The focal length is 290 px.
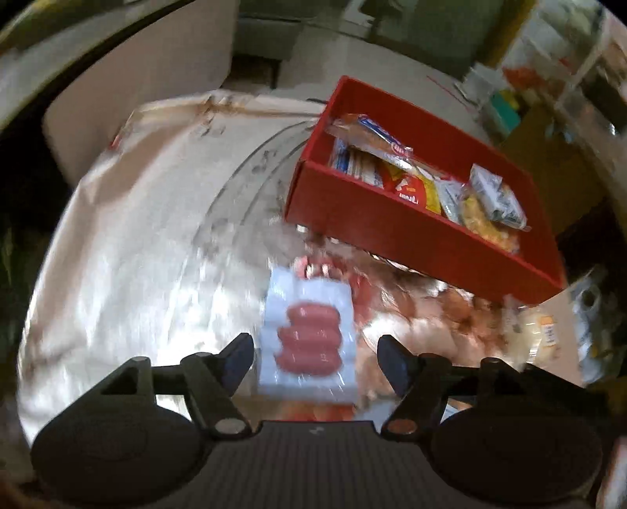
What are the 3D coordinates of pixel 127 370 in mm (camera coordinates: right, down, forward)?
(-59, 31, 74)

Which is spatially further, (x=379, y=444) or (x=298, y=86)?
(x=298, y=86)

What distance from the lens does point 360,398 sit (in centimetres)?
19.9

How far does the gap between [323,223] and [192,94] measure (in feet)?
1.352

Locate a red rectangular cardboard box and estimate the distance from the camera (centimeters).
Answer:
(392,219), 21.5 centimeters

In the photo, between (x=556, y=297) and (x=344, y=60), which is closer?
(x=556, y=297)

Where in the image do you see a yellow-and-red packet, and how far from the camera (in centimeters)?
[415,192], 24.5 centimeters

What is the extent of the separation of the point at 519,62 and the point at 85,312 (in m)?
1.536

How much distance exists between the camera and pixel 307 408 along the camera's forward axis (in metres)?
0.188

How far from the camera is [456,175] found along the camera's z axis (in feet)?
1.143

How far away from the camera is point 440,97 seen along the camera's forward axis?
44.18 inches

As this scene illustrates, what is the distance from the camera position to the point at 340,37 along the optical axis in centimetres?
121.8

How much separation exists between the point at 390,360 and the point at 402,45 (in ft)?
6.220

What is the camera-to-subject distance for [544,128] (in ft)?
1.864

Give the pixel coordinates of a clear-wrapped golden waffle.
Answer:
(486, 223)

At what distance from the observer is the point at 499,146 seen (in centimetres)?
78.5

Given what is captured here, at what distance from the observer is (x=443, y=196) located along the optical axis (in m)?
0.299

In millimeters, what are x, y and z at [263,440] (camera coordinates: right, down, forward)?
(-12, 37, 56)

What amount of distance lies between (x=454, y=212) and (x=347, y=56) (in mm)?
1247

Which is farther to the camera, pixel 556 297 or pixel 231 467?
pixel 556 297
